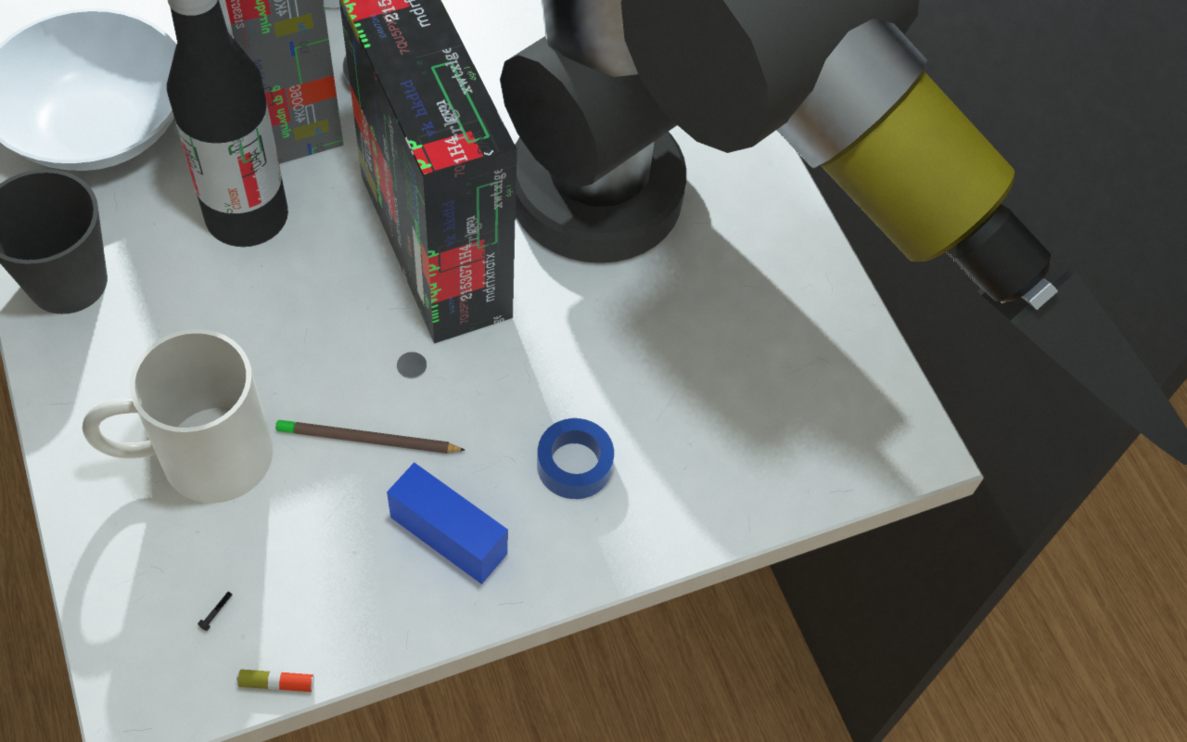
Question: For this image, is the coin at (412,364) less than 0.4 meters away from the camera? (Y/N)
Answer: N

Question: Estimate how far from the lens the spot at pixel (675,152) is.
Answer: Its depth is about 1.036 meters.

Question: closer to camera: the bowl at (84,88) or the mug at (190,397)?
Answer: The mug, by the look of it.

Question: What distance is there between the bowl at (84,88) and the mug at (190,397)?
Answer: It comes to 0.303 meters.

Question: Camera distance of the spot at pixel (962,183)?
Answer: 0.671 meters from the camera.

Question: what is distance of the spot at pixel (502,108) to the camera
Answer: Approximately 1.093 meters.

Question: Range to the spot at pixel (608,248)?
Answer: Approximately 1.005 meters.

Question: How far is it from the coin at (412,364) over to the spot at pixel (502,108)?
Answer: Looks like 0.240 meters.

